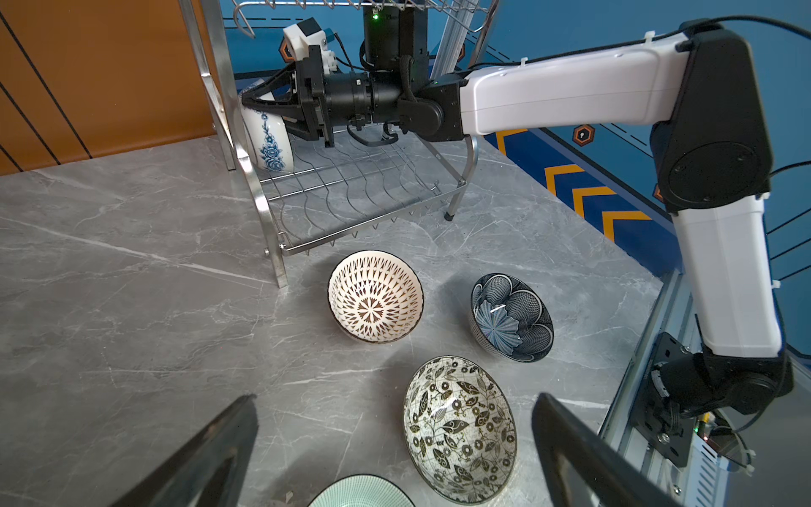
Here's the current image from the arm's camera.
Question: Name the horizontal side of the lattice bowl at x=376, y=289, as seen in the picture, where the gripper is.
Answer: right

Question: Would the floral bowl at x=457, y=416 be close enough for the gripper fingertips to reach if they can move at most 10 centimeters in a straight line? Reply YES or NO.
Answer: NO

Question: For the lattice bowl at x=376, y=289 to reach the floral bowl at x=457, y=416, which vertical direction in the image does it need to move?
Answer: down

